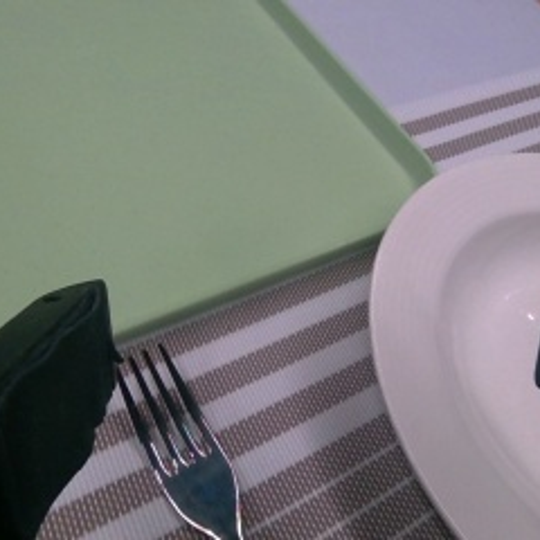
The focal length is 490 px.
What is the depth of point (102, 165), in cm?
23.6
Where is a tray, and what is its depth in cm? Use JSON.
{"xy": [142, 145], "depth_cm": 24.8}
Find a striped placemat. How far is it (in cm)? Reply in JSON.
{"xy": [271, 354], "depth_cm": 19.7}
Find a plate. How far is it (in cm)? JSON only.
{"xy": [520, 219], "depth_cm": 22.3}
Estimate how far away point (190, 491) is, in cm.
16.3
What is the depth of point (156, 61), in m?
0.286
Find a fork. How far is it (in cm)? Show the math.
Position in the image: (190, 464)
Endpoints: (153, 464), (210, 433)
Size in pixels = sqrt((210 - 153)**2 + (464 - 433)**2) = 65 px
Physical size ~ 2.2 cm
Depth = focal length * physical size / size in pixels = 490 * 2.2 / 65 = 16.6 cm
